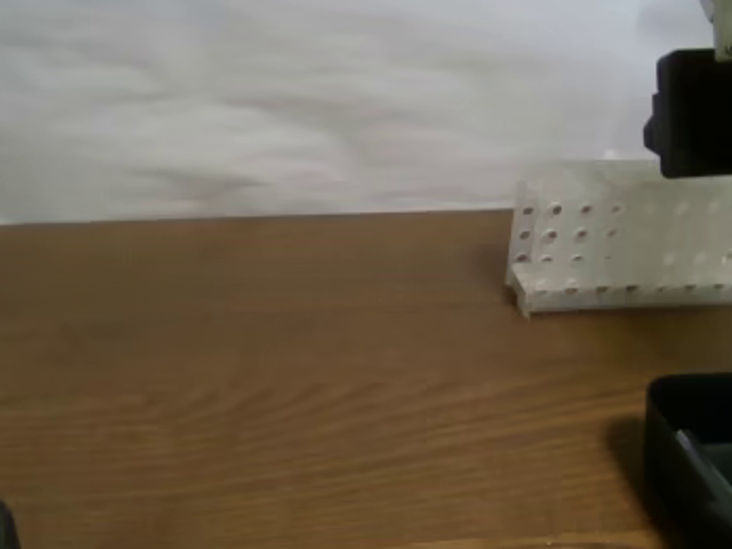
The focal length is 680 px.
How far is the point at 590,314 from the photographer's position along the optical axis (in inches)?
19.28

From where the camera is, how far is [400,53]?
22.83 inches

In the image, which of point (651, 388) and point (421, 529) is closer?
point (421, 529)

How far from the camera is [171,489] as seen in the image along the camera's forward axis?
33.3 cm

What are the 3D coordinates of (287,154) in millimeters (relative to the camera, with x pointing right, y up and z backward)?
(-71, 107, -614)

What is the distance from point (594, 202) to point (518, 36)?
20.0 cm

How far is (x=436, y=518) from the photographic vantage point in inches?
12.60

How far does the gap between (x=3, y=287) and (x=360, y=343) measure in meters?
0.284

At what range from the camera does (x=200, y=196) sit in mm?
625

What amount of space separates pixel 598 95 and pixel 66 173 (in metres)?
0.480

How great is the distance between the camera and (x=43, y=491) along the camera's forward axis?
33.1 cm

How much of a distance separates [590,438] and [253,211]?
0.380 metres

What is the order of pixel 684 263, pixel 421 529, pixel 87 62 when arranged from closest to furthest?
pixel 421 529, pixel 684 263, pixel 87 62

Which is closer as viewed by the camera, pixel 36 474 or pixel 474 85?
pixel 36 474

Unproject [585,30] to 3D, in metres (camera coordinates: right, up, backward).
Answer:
(0.185, 0.206, -0.585)

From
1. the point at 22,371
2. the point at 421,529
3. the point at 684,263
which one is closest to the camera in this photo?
the point at 421,529

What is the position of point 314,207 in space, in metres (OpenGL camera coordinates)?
(-0.049, 0.063, -0.641)

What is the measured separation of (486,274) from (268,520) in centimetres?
28.8

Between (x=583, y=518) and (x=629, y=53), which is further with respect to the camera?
(x=629, y=53)

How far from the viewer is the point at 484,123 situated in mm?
615

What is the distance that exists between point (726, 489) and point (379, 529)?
0.520 feet

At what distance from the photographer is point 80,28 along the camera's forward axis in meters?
0.546

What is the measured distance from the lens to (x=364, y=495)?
1.087 feet
